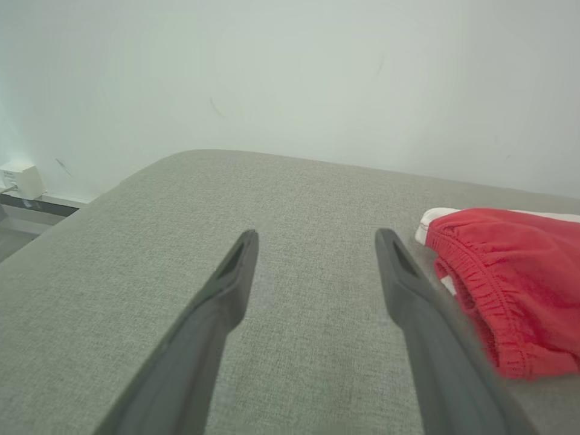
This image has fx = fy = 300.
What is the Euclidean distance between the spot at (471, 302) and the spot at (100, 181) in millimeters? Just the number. 902
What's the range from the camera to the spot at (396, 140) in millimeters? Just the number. 559
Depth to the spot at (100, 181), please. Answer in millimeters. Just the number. 812
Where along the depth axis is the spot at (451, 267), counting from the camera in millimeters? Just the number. 204
